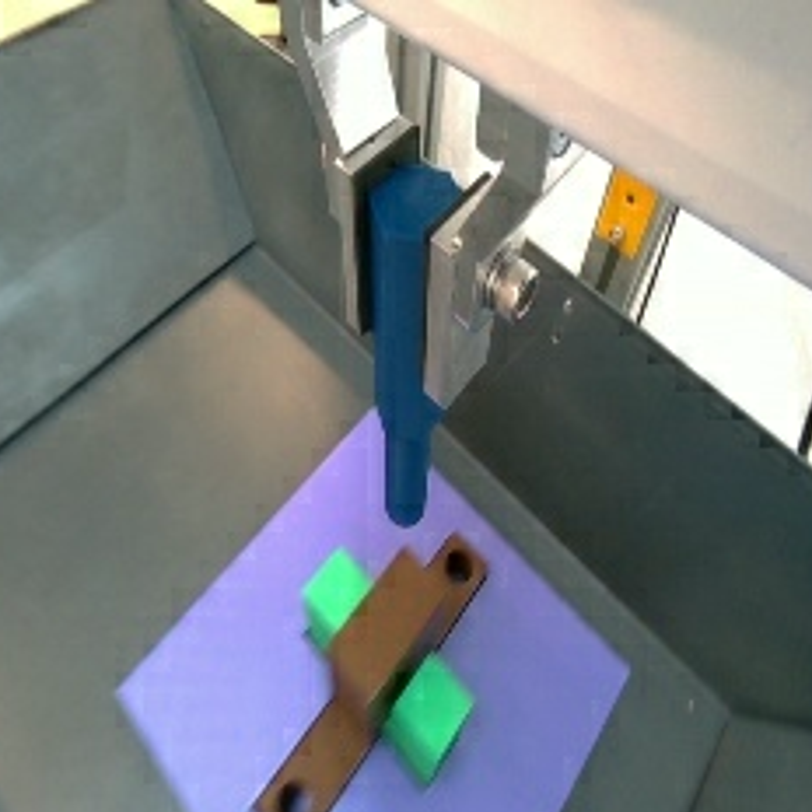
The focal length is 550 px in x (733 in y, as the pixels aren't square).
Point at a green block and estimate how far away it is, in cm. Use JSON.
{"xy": [425, 722], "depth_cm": 28.0}
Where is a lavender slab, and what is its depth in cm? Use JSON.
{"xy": [229, 691], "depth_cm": 33.7}
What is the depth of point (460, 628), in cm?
35.8
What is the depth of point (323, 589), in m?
0.309
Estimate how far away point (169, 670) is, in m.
0.341
